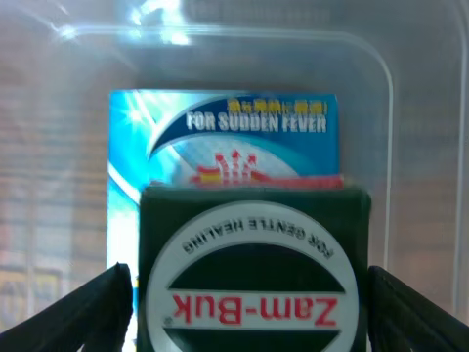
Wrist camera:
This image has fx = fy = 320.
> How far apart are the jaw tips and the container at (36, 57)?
0.169 meters
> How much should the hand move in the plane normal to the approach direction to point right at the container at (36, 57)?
left: 0.115 meters, up: 0.058 meters
